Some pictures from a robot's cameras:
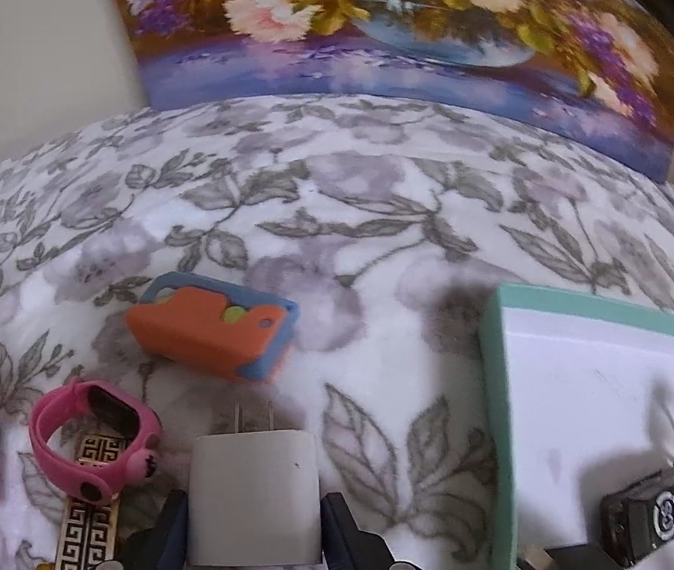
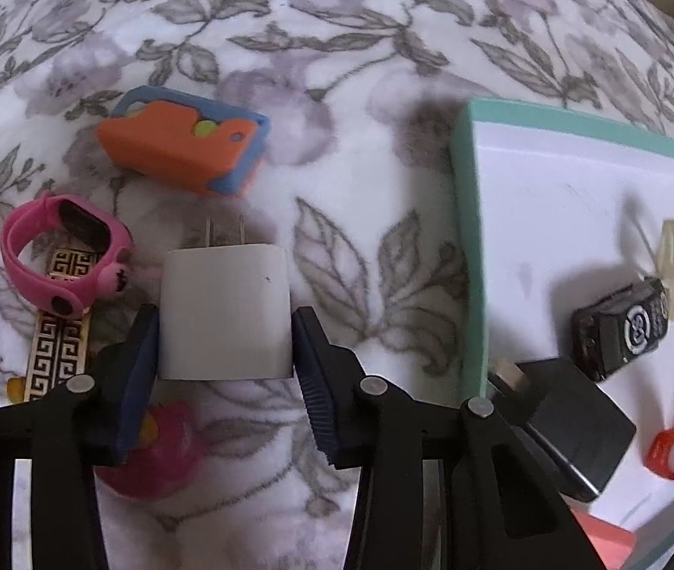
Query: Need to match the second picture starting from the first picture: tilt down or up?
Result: down
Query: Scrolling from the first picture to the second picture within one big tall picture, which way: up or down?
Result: down
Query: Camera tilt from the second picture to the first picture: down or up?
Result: up
